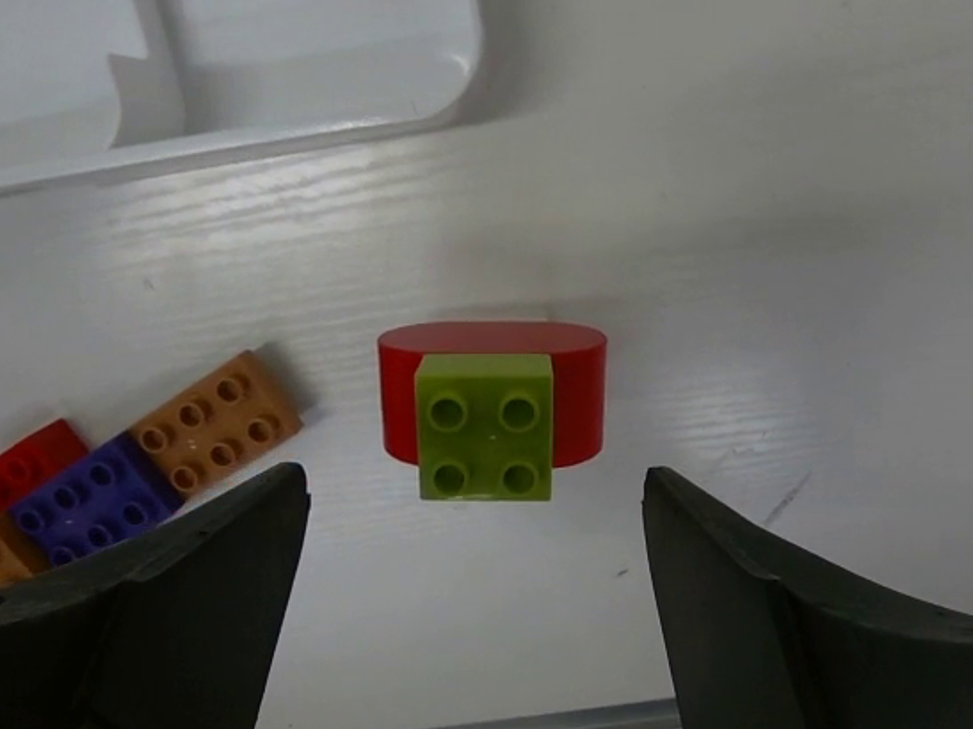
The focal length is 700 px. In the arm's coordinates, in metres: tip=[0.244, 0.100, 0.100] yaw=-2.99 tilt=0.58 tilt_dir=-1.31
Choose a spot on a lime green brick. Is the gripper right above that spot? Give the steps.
Lime green brick: at (481, 404)
Spot straight below the gripper: (479, 457)
Offset right in the picture ~ 0.000 m
Offset up in the picture ~ 0.012 m
Picture right, in the arm's axes = (cos(yaw), sin(yaw)) = (cos(-2.99), sin(-2.99)) = (-0.989, -0.151)
Picture up, in the arm's axes = (-sin(yaw), cos(yaw)) = (0.151, -0.989)
Move = offset right * picture right + offset up * picture up = 0.000 * (-0.989, -0.151) + 0.012 * (0.151, -0.989) = (0.002, -0.012) m
Target = tip + move = (0.244, 0.100) + (0.002, -0.012) = (0.246, 0.088) m
Distance to move = sqrt(0.002**2 + (-0.012)**2) = 0.012 m
Lined up (within 0.02 m)? 0.012 < 0.02, so yes
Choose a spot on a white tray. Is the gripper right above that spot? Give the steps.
White tray: at (157, 72)
Spot straight below the gripper: (479, 457)
Offset right in the picture ~ -0.099 m
Offset up in the picture ~ 0.092 m
Picture right, in the arm's axes = (cos(yaw), sin(yaw)) = (cos(-2.99), sin(-2.99)) = (-0.989, -0.151)
Picture up, in the arm's axes = (-sin(yaw), cos(yaw)) = (0.151, -0.989)
Move = offset right * picture right + offset up * picture up = -0.099 * (-0.989, -0.151) + 0.092 * (0.151, -0.989) = (0.112, -0.076) m
Target = tip + move = (0.244, 0.100) + (0.112, -0.076) = (0.356, 0.024) m
Distance to move = sqrt(0.112**2 + (-0.076)**2) = 0.135 m
Lined up (within 0.02 m)? 0.135 >= 0.02, so no
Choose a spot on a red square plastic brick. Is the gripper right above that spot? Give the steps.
Red square plastic brick: at (40, 457)
Spot straight below the gripper: (479, 457)
Offset right in the picture ~ -0.155 m
Offset up in the picture ~ -0.027 m
Picture right, in the arm's axes = (cos(yaw), sin(yaw)) = (cos(-2.99), sin(-2.99)) = (-0.989, -0.151)
Picture up, in the arm's axes = (-sin(yaw), cos(yaw)) = (0.151, -0.989)
Move = offset right * picture right + offset up * picture up = -0.155 * (-0.989, -0.151) + (-0.027) * (0.151, -0.989) = (0.149, 0.050) m
Target = tip + move = (0.244, 0.100) + (0.149, 0.050) = (0.393, 0.150) m
Distance to move = sqrt(0.149**2 + 0.050**2) = 0.157 m
Lined up (within 0.02 m)? 0.157 >= 0.02, so no
